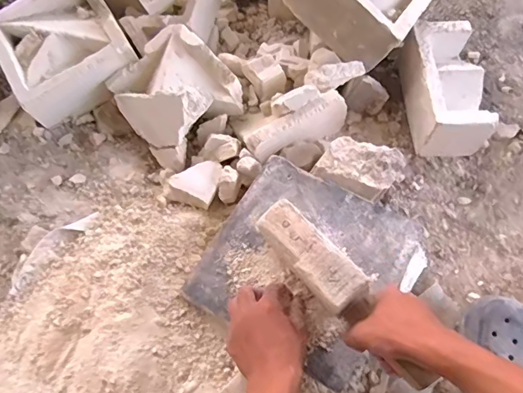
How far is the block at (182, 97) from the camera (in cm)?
76.7
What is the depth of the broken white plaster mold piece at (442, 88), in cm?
78.0
